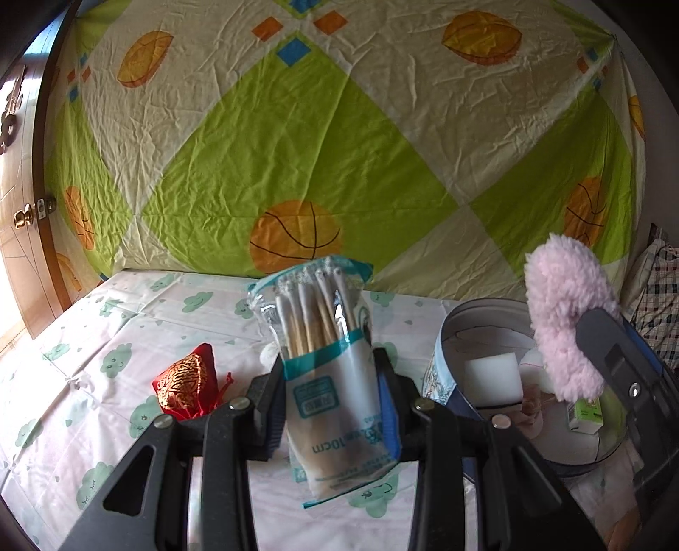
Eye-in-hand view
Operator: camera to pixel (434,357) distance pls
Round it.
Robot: ~23 cm
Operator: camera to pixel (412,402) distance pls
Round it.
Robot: ~8 cm
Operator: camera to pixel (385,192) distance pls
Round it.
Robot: ~33 cm
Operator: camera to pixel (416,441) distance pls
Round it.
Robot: ~7 cm
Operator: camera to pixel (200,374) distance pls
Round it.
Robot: ~21 cm
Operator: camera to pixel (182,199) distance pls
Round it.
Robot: ~36 cm
